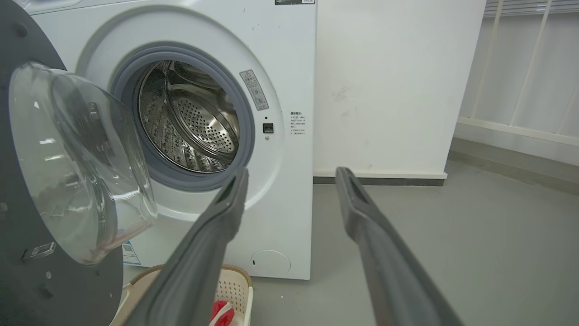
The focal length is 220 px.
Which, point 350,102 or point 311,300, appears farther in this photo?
point 350,102

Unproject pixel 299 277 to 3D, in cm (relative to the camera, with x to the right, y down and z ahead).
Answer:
(3.6, 33.7, 65.5)

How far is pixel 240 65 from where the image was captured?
1.418 ft

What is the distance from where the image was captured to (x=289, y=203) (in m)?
0.538

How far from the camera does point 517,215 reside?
88.8 cm

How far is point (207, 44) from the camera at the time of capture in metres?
0.419

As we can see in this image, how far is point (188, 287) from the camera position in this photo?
0.200ft

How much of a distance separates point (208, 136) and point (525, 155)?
177.7 centimetres

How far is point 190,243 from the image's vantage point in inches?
2.86

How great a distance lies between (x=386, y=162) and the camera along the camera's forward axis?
3.614 ft

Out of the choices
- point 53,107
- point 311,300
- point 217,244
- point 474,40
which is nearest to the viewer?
point 217,244

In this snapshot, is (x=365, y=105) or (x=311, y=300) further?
(x=365, y=105)

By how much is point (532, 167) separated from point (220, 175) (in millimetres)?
1614

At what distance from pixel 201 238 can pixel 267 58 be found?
0.393 metres

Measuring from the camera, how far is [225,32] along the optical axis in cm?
40.4

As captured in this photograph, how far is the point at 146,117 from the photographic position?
2.097 ft

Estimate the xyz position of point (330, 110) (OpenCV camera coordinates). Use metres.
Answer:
(0.202, -0.240, 1.027)

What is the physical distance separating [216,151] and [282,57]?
584mm

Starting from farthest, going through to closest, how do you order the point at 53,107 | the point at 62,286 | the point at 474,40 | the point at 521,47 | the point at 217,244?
1. the point at 521,47
2. the point at 474,40
3. the point at 53,107
4. the point at 62,286
5. the point at 217,244

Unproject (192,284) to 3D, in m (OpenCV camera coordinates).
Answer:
(-0.027, 0.034, 0.062)

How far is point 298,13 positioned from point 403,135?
2.813 feet

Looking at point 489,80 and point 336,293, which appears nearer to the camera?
point 336,293

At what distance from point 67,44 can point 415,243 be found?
43.80 inches
